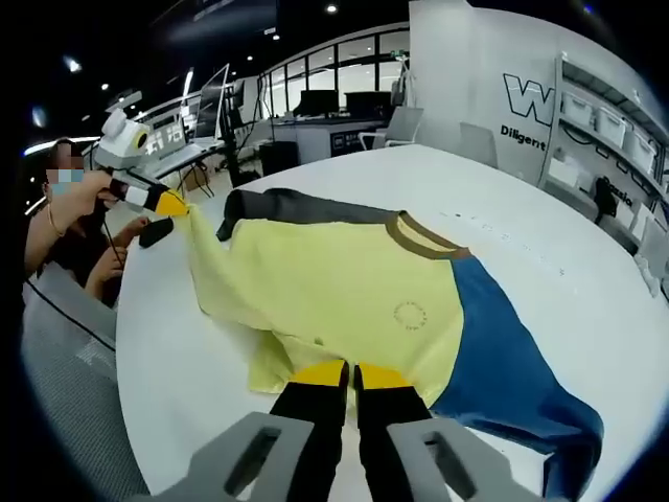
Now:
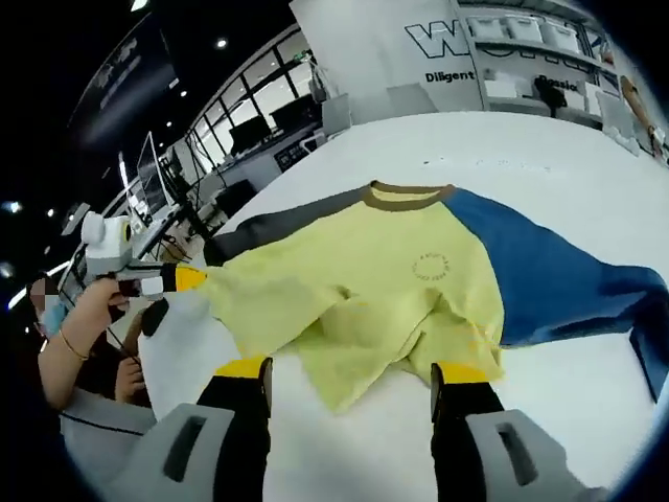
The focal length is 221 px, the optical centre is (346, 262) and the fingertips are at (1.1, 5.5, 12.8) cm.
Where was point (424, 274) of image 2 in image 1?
[401, 320]
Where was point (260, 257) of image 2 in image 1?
[270, 231]
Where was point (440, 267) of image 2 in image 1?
[417, 320]
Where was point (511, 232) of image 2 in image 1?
[495, 318]
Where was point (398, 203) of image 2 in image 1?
[414, 244]
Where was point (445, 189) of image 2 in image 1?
[461, 251]
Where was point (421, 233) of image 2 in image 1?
[418, 282]
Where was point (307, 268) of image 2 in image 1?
[306, 261]
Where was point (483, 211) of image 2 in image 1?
[481, 287]
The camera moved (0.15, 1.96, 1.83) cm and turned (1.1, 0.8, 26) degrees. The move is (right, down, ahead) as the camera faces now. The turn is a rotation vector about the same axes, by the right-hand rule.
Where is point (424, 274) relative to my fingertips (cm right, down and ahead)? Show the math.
In image 1: (401, 320)
Lens distortion: small
With the camera's turn undone = (401, 320) rotated by (-1.1, -0.8, -26) degrees = (419, 295)
Shift in y = 295 − 274 = 21 px
Pixels from centre = 295 − 262 = 33 px
Depth = (focal length × move down − pixels from centre × move ahead) / shift = (221 × 1.96 − 33 × 1.83) / 21 = (433.16 − 60.39) / 21 = 372.77 / 21 = 17.8 cm
Right of the camera ≈ 6.6 cm
Down from the camera ≈ 1.1 cm
Offset = (right, down, depth) − fingertips = (6.6, 1.1, 17.8) − (1.1, 5.5, 12.8) = (5.5, -4.4, 5.0) cm
Between the fingers? no
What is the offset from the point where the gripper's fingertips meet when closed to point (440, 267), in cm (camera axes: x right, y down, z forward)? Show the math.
In image 1: (417, 320)
Lens distortion: small
With the camera's turn undone = (417, 320) rotated by (-1.1, -0.8, -26) degrees = (433, 288)
Shift in y = 288 − 267 = 21 px
Pixels from centre = 288 − 262 = 26 px
Depth = (focal length × move down − pixels from centre × move ahead) / shift = (221 × 1.96 − 26 × 1.83) / 21 = (433.16 − 47.58) / 21 = 385.58 / 21 = 18.4 cm
Right of the camera ≈ 8.3 cm
Down from the camera ≈ 0.5 cm
Offset = (right, down, depth) − fingertips = (8.3, 0.5, 18.4) − (1.1, 5.5, 12.8) = (7.2, -5.0, 5.6) cm
Between the fingers? no
